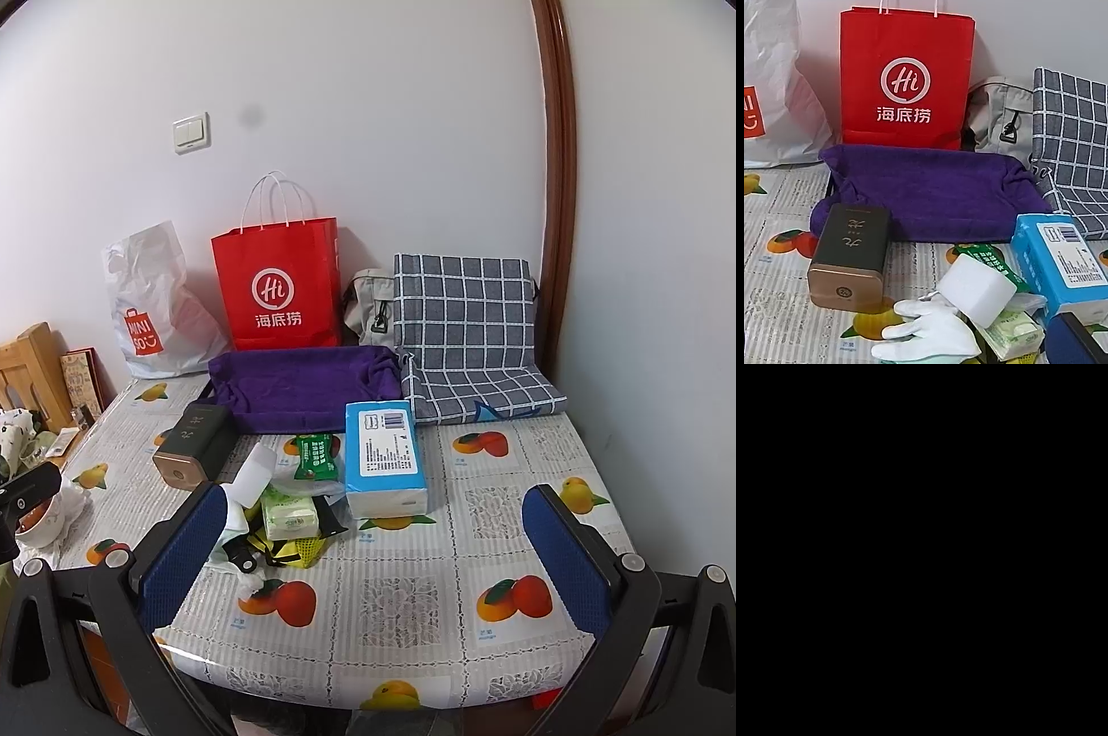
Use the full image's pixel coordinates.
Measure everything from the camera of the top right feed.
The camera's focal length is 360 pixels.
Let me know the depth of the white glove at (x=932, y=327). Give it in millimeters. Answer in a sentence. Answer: The white glove at (x=932, y=327) has a depth from the camera of 331mm.
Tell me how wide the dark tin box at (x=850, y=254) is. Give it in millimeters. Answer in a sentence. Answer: From the image, the width of the dark tin box at (x=850, y=254) is estimated at 76mm.
